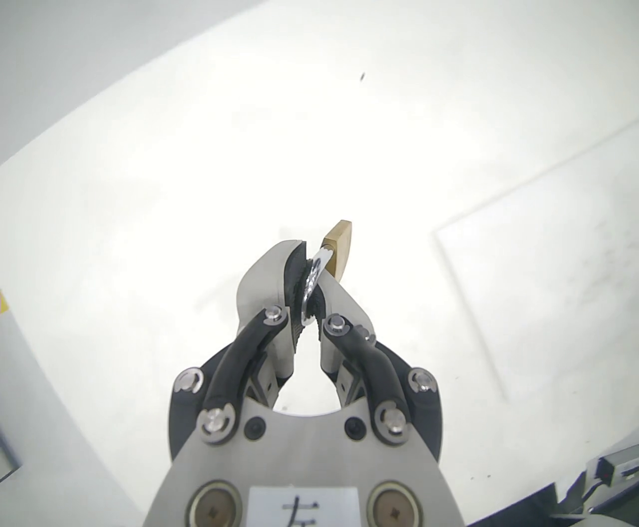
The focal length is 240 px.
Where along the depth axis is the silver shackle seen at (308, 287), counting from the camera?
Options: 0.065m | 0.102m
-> 0.102m
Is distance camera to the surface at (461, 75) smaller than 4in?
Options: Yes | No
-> No
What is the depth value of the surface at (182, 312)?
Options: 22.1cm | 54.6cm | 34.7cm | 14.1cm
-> 22.1cm
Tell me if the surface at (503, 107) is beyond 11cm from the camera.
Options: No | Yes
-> Yes
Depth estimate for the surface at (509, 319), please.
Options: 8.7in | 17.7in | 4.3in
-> 8.7in
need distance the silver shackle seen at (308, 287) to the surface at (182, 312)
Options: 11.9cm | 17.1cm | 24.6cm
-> 17.1cm
